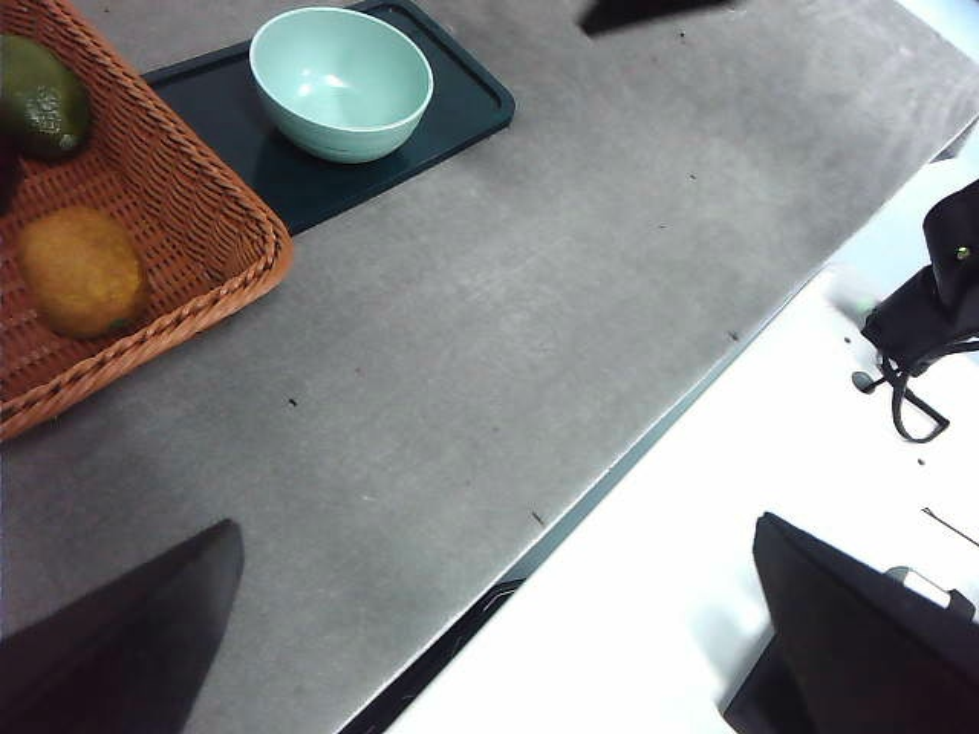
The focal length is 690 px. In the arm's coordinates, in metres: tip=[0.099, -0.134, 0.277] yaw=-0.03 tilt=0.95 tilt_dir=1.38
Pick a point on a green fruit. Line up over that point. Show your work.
Green fruit: at (39, 95)
Going straight down, the gripper lands at: (386, 718)
Error right in the picture: about -0.227 m
Error up in the picture: about 0.301 m
Picture right, in the arm's axes = (cos(yaw), sin(yaw)) = (cos(-0.03), sin(-0.03)) = (1.000, -0.030)
Picture up, in the arm's axes = (-sin(yaw), cos(yaw)) = (0.030, 1.000)
Move = error right * picture right + error up * picture up = -0.227 * (1.000, -0.030) + 0.301 * (0.030, 1.000) = (-0.218, 0.308) m
Target = tip + move = (0.099, -0.134) + (-0.218, 0.308) = (-0.119, 0.174) m
Distance to move = sqrt((-0.218)^2 + 0.308^2) = 0.377 m
Lined up before the move (within 0.02 m)? 0.377 >= 0.02, so no
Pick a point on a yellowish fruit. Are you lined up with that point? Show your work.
Yellowish fruit: at (81, 274)
Going straight down, the gripper lands at: (386, 718)
Error right in the picture: about -0.174 m
Error up in the picture: about 0.189 m
Picture right, in the arm's axes = (cos(yaw), sin(yaw)) = (cos(-0.03), sin(-0.03)) = (1.000, -0.030)
Picture up, in the arm's axes = (-sin(yaw), cos(yaw)) = (0.030, 1.000)
Move = error right * picture right + error up * picture up = -0.174 * (1.000, -0.030) + 0.189 * (0.030, 1.000) = (-0.168, 0.194) m
Target = tip + move = (0.099, -0.134) + (-0.168, 0.194) = (-0.069, 0.060) m
Distance to move = sqrt((-0.168)^2 + 0.194^2) = 0.257 m
Lined up (within 0.02 m)? 0.257 >= 0.02, so no
